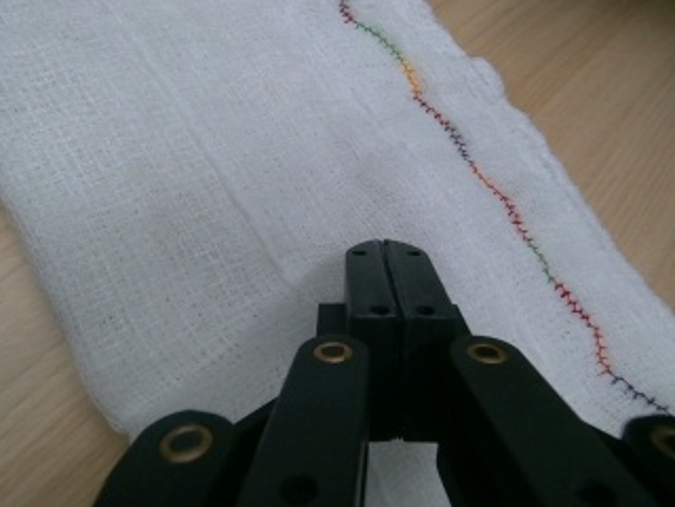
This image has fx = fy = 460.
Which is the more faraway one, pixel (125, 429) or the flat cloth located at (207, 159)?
The flat cloth located at (207, 159).
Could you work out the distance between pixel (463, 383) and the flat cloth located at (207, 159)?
3.7 inches.
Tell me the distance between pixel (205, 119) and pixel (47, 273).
2.4 inches.
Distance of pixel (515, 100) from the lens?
7.8 inches.
